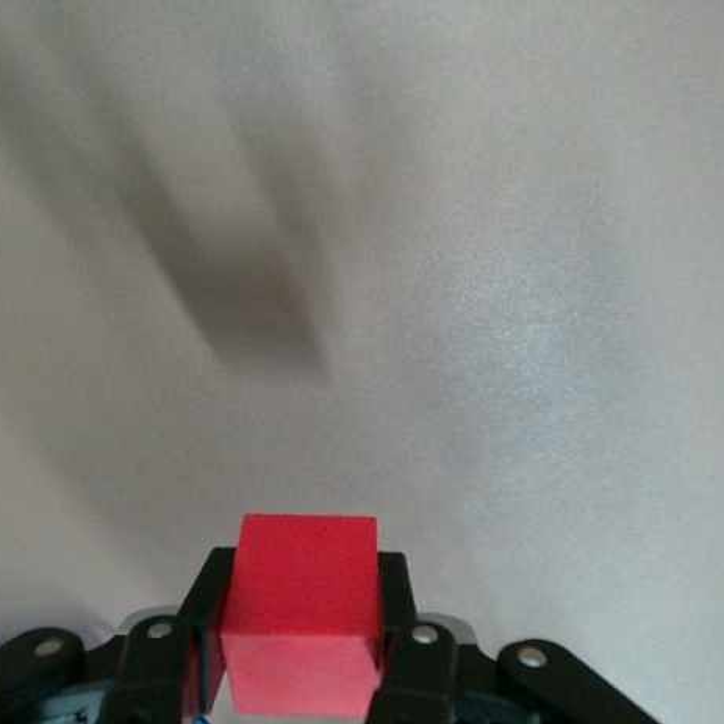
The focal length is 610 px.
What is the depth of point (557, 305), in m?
0.188
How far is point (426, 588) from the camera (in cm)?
26.4
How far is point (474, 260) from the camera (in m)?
0.183
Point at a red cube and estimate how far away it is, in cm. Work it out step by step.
Position in the image: (305, 612)
Edge pixels: (298, 714), (305, 514)
Size in pixels = √((305 - 298)² + (714 - 514)²) = 200 px
True size ≈ 4.6 cm
Depth = focal length × true size / size in pixels = 610 × 4.6 / 200 = 14.0 cm
